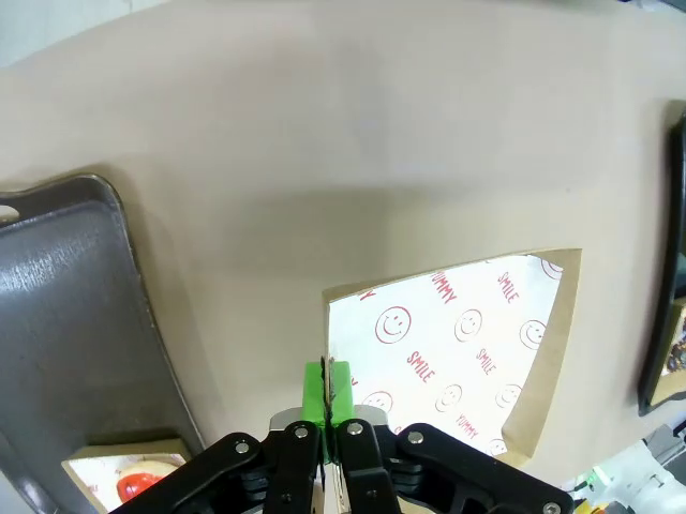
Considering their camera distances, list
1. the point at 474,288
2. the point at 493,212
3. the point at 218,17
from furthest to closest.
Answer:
the point at 493,212 → the point at 218,17 → the point at 474,288

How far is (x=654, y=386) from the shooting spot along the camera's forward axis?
0.345 metres

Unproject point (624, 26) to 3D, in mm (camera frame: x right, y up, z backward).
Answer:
(262, 219, -241)

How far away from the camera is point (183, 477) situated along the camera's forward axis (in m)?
0.079

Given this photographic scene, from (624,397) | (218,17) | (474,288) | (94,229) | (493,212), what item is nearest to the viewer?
(474,288)

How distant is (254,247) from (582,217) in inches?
10.65

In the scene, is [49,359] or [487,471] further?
[49,359]

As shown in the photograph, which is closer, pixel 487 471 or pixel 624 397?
pixel 487 471

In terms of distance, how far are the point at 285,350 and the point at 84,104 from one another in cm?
23.3

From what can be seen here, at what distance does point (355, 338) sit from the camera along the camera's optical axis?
0.153 meters

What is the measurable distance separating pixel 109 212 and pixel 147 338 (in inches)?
3.82

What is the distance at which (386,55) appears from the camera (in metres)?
0.230

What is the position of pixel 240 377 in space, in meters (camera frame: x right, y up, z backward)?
(-0.080, -0.090, -0.287)

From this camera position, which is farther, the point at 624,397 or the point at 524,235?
the point at 624,397

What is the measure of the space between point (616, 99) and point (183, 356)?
1.394ft

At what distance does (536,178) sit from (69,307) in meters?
0.375

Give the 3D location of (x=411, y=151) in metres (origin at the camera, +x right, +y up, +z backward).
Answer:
(0.046, 0.075, -0.253)

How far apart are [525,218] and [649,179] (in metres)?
0.165

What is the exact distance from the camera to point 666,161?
0.949ft

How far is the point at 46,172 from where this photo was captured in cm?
21.6

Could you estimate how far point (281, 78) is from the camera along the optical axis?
0.742 ft

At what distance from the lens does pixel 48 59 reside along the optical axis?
0.629 ft

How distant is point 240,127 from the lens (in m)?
0.232
